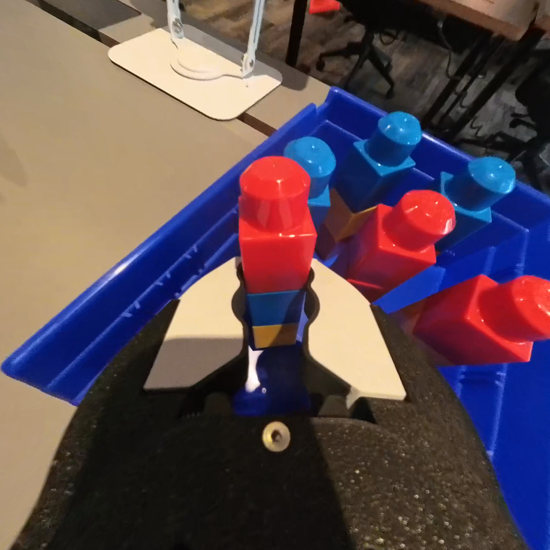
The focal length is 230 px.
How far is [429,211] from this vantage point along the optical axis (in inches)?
4.24

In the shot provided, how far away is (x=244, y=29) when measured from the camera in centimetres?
204.1

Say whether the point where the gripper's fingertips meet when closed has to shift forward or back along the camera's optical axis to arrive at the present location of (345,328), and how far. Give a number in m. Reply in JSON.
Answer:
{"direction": "back", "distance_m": 0.064}

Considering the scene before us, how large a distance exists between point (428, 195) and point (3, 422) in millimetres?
302

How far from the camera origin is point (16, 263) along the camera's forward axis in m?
0.20

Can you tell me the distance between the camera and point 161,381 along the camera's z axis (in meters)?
0.06

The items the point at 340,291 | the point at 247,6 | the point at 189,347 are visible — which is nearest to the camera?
the point at 189,347

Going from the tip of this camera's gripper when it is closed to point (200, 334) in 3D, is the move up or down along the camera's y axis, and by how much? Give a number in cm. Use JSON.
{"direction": "down", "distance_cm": 3.0}

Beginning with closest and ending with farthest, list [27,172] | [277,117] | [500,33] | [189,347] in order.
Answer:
[189,347]
[27,172]
[277,117]
[500,33]

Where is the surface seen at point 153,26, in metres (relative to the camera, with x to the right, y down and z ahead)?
(-0.206, -0.424, 0.394)

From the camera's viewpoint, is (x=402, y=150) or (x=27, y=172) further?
(x=27, y=172)

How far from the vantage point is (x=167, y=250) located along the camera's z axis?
0.13m

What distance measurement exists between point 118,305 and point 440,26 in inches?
62.78

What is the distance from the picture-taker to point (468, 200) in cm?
13.6

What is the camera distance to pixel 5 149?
0.25 meters

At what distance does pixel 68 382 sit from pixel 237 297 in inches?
4.07

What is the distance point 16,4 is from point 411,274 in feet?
2.27

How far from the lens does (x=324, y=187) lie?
12.5cm

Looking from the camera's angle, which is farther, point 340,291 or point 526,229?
point 526,229

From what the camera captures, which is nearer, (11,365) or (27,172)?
(11,365)

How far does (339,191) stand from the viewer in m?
0.18

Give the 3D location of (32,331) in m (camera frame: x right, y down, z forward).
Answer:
(-0.195, 0.045, 0.185)

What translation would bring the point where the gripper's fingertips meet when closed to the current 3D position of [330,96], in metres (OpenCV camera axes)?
(0.049, -0.147, 0.061)

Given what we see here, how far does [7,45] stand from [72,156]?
0.25m

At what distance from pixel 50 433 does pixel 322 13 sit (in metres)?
3.67

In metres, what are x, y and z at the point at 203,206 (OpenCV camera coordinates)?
(-0.043, -0.041, 0.139)

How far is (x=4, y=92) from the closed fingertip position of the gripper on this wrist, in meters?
0.42
